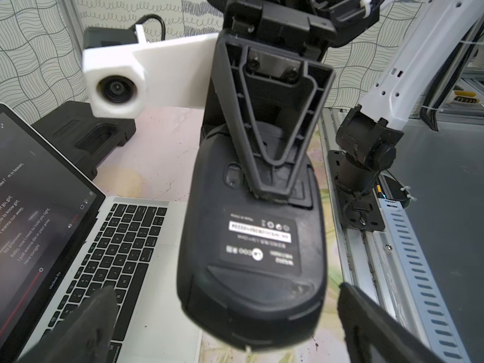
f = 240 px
claw tip to the black mouse at [253, 278] distance: 2.6 cm
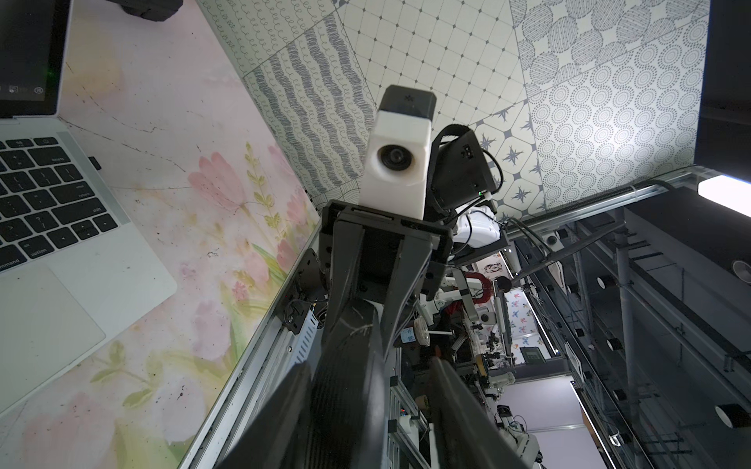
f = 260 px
claw tip to the wireless mouse receiver at [95, 162] distance: 39.5 cm
